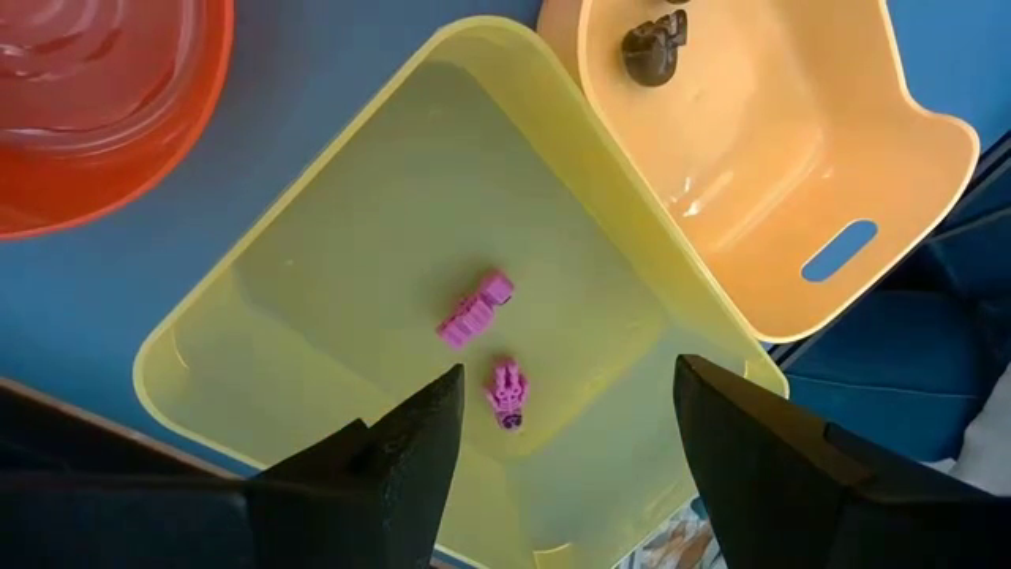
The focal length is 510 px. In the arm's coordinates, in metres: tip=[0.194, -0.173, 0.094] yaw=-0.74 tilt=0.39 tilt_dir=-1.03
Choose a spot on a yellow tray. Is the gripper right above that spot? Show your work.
Yellow tray: pixel (316, 316)
Going straight down, the gripper lands at: (441, 231)
Gap right in the image ≈ -0.049 m
Gap up in the image ≈ -0.029 m
Image right, in the arm's axes = (cos(yaw), sin(yaw)) = (cos(-0.74), sin(-0.74)) = (0.738, -0.674)
Image up, in the arm's axes = (-sin(yaw), cos(yaw)) = (0.674, 0.738)
Move = gap right · image right + gap up · image up = -0.049 · (0.738, -0.674) + (-0.029) · (0.674, 0.738) = (-0.056, 0.012) m
New position = tip + move = (0.194, -0.173) + (-0.056, 0.012) = (0.138, -0.161) m
Distance to move = √((-0.056)² + 0.012²) = 0.057 m
Lined up (within 0.02 m)? 0.057 ≥ 0.02, so no
